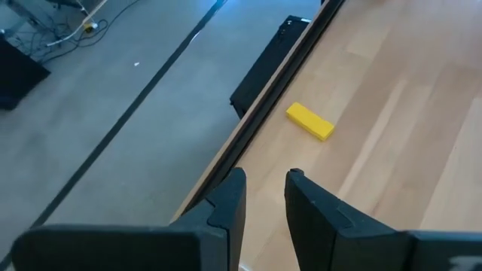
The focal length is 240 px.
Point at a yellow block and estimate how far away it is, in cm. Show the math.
Pixel: (320, 128)
Edge pixels: (289, 107), (329, 134)
Size in the image = √((329 − 289)² + (134 − 107)²) = 48 px
Actual size ≈ 7.4 cm
Depth = focal length × actual size ÷ size in the image = 240 × 7.4 ÷ 48 = 37.0 cm
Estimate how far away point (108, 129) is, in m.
1.597
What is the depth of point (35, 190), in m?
1.513
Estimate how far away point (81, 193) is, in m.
1.410
